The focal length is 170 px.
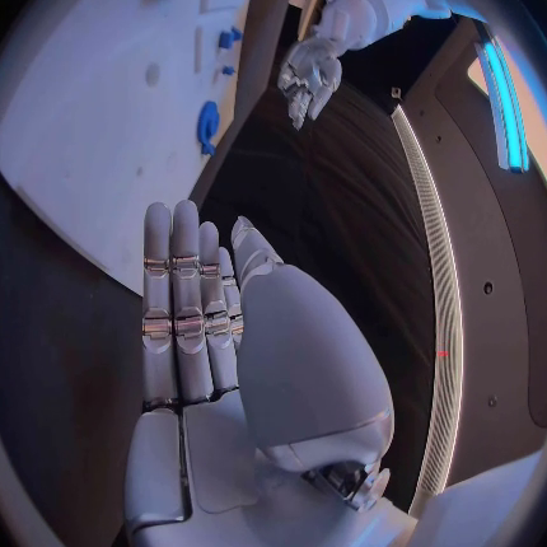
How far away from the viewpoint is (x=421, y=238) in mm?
1195

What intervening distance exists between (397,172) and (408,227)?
53.7 centimetres

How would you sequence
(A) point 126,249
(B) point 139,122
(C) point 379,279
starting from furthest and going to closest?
(C) point 379,279
(A) point 126,249
(B) point 139,122

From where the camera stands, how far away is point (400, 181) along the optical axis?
4.287 ft

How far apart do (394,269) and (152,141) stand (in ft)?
4.082

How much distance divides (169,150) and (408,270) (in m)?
1.390

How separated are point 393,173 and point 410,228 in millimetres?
474

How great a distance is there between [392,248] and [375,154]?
78.6cm

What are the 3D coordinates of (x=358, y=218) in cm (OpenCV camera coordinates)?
(51.5, -27.4, 96.1)

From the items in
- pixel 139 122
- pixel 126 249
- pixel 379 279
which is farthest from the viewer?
pixel 379 279

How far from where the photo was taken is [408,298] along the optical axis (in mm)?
948

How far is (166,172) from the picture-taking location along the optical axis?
0.199 metres

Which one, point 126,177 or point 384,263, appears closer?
point 126,177

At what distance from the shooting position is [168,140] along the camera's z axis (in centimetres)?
17.6

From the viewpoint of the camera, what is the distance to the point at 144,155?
14.2cm

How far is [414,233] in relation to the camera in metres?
1.159

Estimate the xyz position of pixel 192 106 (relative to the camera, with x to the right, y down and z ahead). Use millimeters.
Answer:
(-118, -201, 194)

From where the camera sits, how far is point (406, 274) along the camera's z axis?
0.994 metres

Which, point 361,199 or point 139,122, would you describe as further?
point 361,199

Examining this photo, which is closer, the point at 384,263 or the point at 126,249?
the point at 126,249

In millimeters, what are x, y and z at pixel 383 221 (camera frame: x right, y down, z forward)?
(764, -294, 1039)

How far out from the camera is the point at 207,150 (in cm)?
28.3

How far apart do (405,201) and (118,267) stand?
181.9 centimetres
